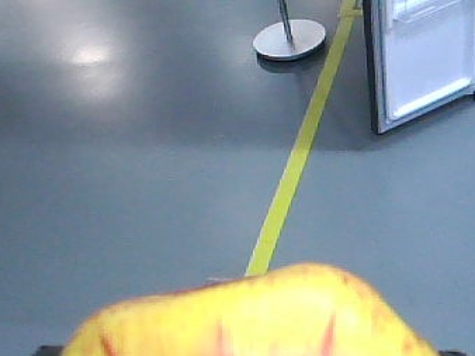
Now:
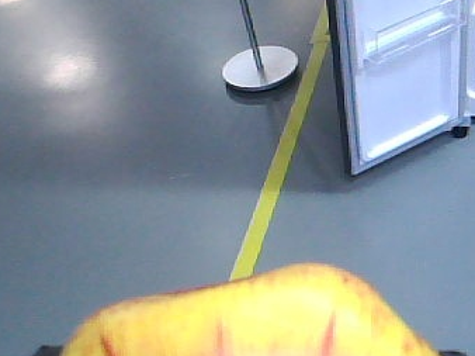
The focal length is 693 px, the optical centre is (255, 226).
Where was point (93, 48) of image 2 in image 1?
[127, 23]
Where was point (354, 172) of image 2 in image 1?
[381, 130]
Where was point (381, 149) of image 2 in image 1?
[407, 109]
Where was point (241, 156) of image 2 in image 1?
[272, 119]
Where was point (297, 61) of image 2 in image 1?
[325, 33]
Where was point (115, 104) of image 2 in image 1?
[152, 73]
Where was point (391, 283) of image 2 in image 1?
[415, 229]
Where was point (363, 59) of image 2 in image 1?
[392, 19]
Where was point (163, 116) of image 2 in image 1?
[198, 83]
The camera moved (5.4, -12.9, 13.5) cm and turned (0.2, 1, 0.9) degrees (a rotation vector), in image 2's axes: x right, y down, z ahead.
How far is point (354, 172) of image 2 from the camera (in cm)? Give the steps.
Same point in image 1: (381, 130)
Lens distortion: small
Corrected for the turn = (381, 130) rotated by (-0.2, -1, -0.9) degrees = (367, 131)
Shift in y = 131 − 172 = -41 px
Pixels from centre = 131 − 226 = -95 px
Depth = (focal length × move down − pixels from centre × move ahead) ÷ shift = (693 × (-12.9) − (-95) × 13.5) ÷ (-41) = (-8939.7 − (-1282.5)) ÷ (-41) = -7657.2 ÷ (-41) = 186.8 cm
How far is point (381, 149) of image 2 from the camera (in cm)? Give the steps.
Same point in image 1: (407, 109)
Lens distortion: small
Corrected for the turn = (407, 109) rotated by (-0.2, -1, -0.9) degrees = (392, 110)
Shift in y = 110 − 149 = -39 px
Pixels from centre = 110 − 226 = -116 px
Depth = (focal length × move down − pixels from centre × move ahead) ÷ shift = (693 × (-12.9) − (-116) × 13.5) ÷ (-39) = (-8939.7 − (-1566)) ÷ (-39) = -7373.7 ÷ (-39) = 189.1 cm
